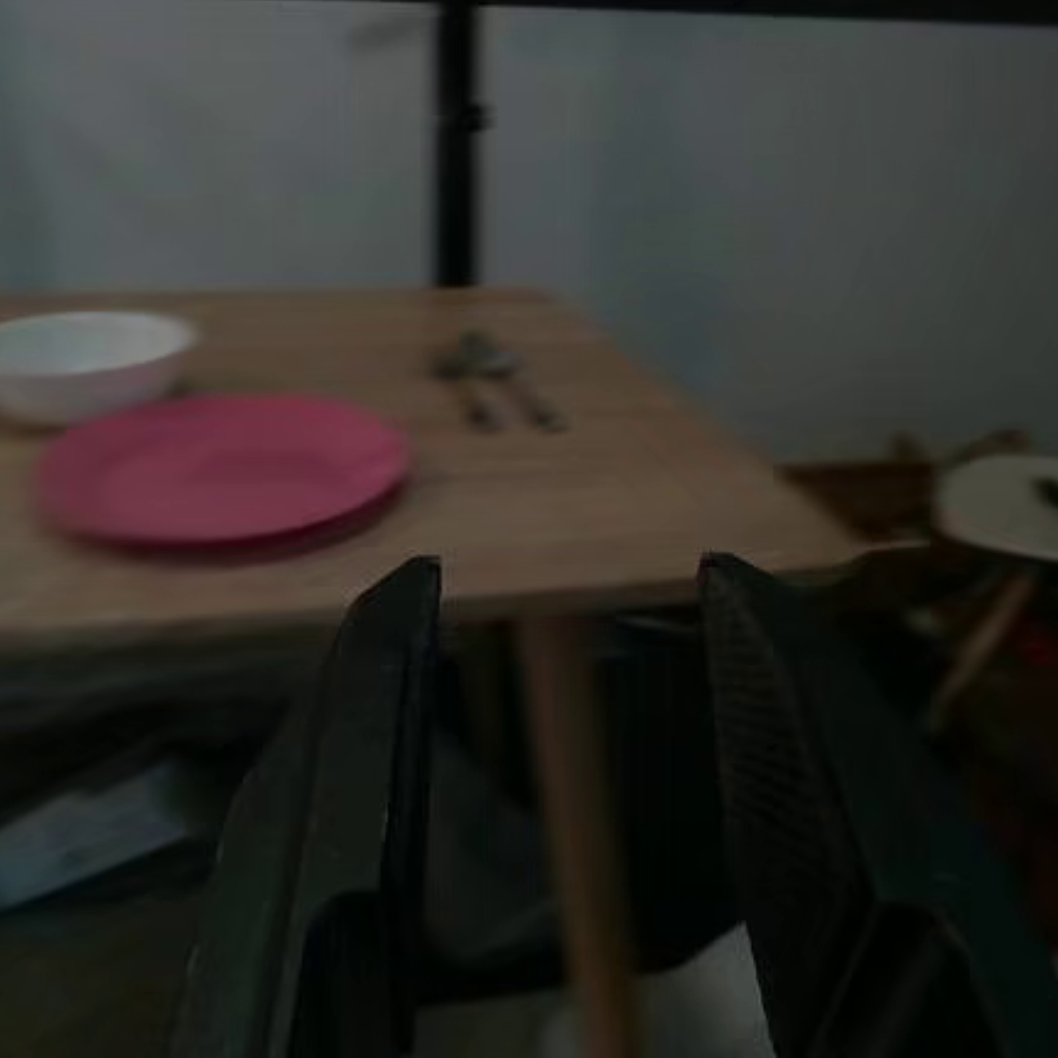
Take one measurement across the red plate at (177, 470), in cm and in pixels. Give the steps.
Physical size ≈ 19.6 cm
Endpoints: (40, 470), (406, 470)
Apparent size = 406 - 40 = 366 px
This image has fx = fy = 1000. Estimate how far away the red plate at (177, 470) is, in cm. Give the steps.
Depth = focal length * physical size / apparent size = 1000 * 19.6 / 366 = 53.6 cm
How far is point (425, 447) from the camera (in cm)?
60.2
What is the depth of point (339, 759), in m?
0.07
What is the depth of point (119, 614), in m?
0.43
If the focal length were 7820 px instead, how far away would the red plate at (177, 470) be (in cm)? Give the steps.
Depth = focal length * physical size / apparent size = 7820 * 19.6 / 366 = 418.8 cm
